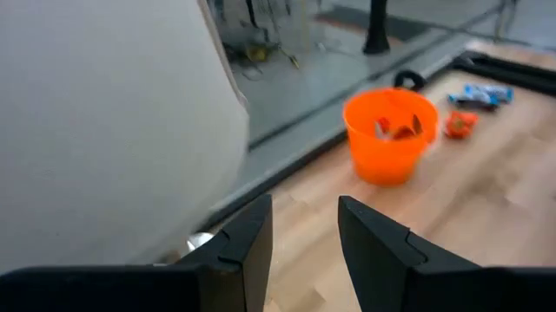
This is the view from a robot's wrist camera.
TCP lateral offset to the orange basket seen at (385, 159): right by 15 centimeters
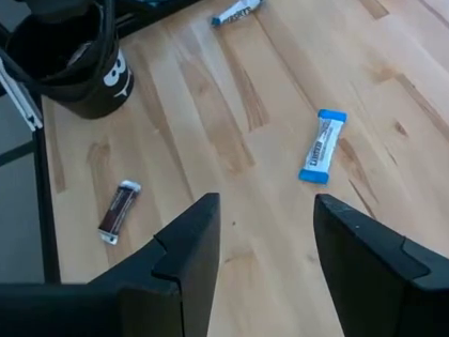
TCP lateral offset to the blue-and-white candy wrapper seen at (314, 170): right by 7 centimeters
